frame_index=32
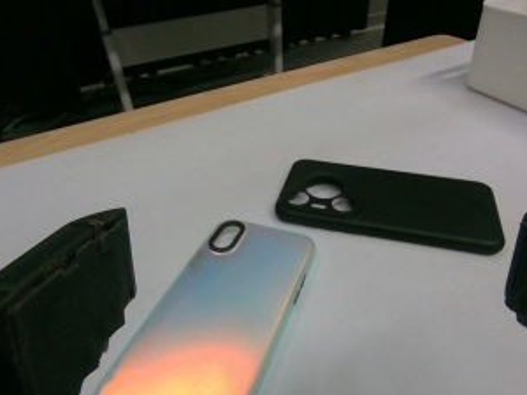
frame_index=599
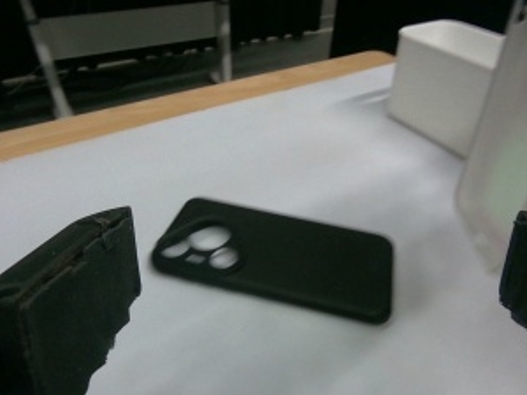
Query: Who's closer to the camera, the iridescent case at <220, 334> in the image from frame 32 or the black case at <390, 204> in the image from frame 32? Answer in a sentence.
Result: Comparing the iridescent case at <220, 334> in the image from frame 32 and the black case at <390, 204> in the image from frame 32, the smaller distance from the camera belongs to the iridescent case.
